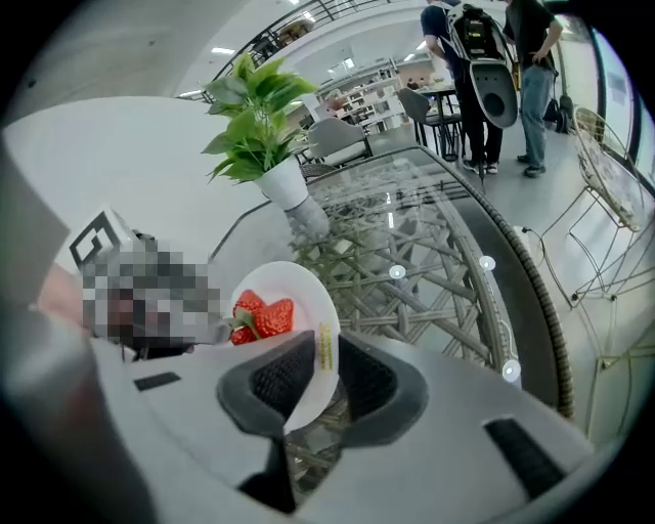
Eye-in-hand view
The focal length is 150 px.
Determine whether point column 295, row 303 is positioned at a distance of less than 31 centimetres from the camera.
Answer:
Yep
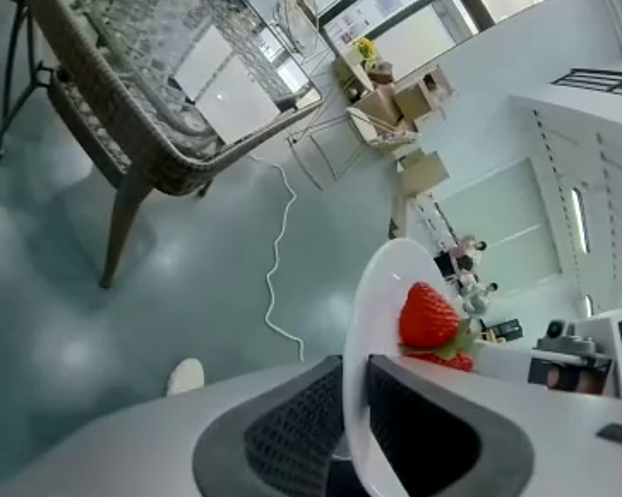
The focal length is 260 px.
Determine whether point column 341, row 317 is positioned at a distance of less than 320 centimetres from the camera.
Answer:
Yep
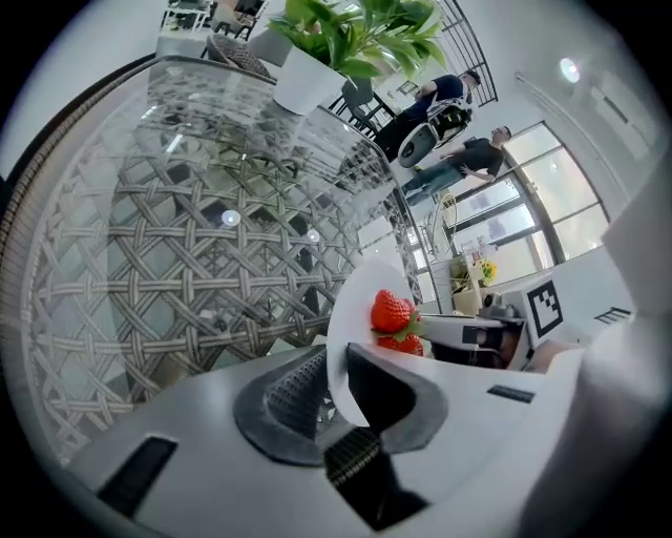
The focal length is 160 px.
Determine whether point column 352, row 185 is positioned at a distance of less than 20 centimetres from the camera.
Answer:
Nope
